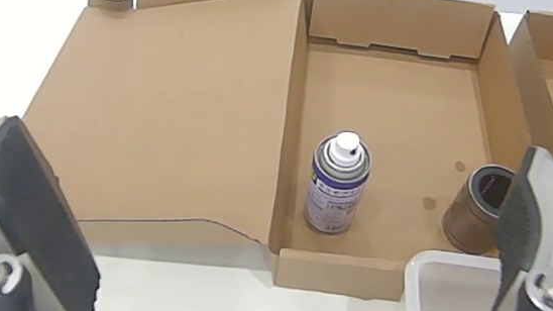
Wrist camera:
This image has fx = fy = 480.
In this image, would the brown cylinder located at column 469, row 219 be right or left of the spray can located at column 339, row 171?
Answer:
Right
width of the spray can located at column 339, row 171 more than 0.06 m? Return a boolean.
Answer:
False
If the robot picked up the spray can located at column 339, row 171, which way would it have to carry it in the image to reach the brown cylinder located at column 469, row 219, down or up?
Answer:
Down
